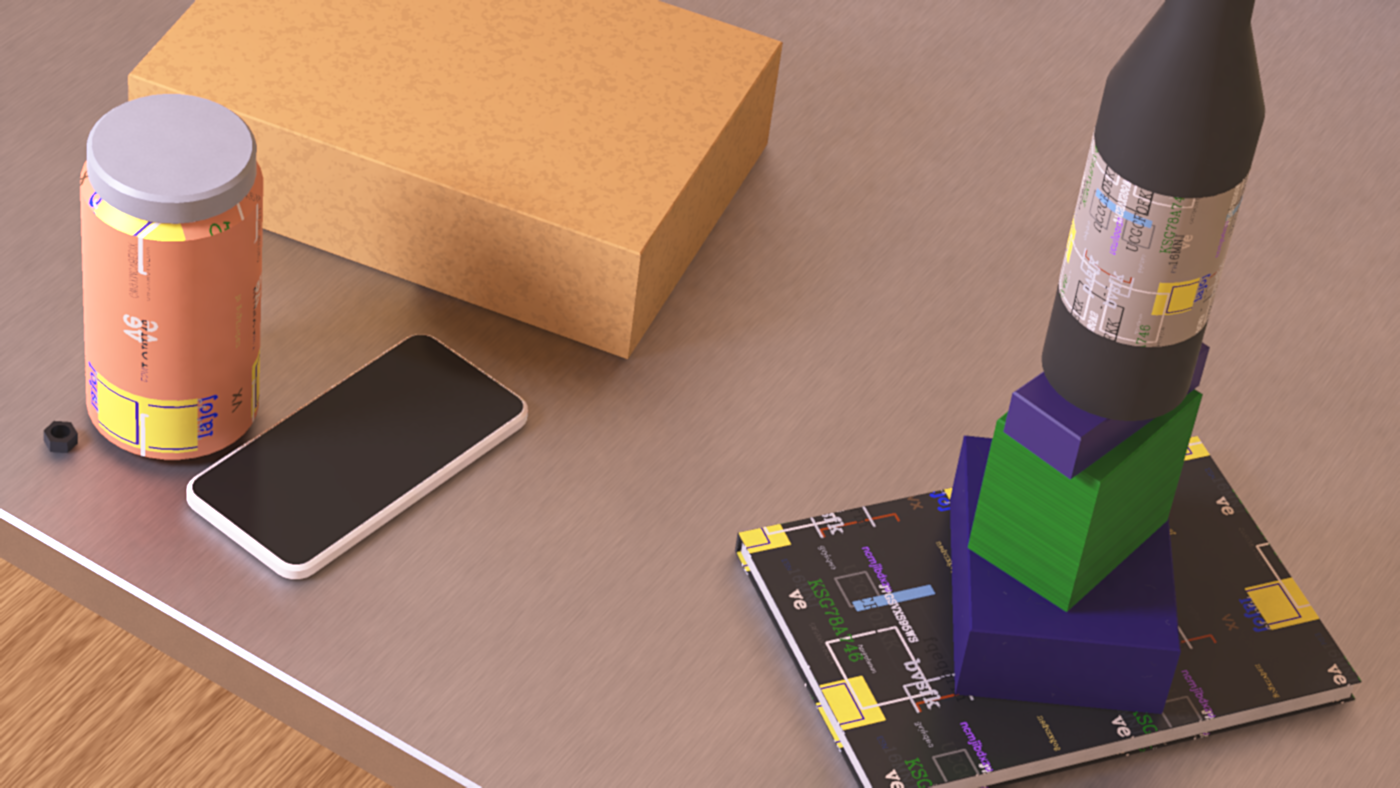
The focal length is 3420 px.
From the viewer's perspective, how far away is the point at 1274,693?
143.2cm

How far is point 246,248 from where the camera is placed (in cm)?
141.4

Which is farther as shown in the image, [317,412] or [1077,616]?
[317,412]

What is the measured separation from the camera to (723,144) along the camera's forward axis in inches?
62.60

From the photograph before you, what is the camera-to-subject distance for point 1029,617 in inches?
54.86

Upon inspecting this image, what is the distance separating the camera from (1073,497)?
1.359 meters

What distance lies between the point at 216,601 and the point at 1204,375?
476mm

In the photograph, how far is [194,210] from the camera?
138.2 centimetres

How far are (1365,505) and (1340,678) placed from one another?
0.122m

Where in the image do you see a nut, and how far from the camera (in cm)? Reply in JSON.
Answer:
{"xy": [60, 431], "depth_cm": 148.3}

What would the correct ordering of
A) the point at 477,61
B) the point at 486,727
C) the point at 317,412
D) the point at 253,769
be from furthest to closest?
the point at 253,769, the point at 477,61, the point at 317,412, the point at 486,727

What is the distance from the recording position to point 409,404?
1.509 meters

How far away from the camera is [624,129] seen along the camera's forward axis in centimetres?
157.4

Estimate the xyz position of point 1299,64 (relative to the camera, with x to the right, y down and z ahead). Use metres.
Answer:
(0.311, -0.171, 1.771)

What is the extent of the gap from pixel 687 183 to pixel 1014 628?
0.284m

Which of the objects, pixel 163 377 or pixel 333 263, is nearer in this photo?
pixel 163 377

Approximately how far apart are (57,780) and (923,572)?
4.037 ft

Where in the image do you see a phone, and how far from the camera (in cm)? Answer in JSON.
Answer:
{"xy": [356, 455], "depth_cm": 148.3}

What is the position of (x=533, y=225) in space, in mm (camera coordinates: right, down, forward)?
(-74, -75, 1526)
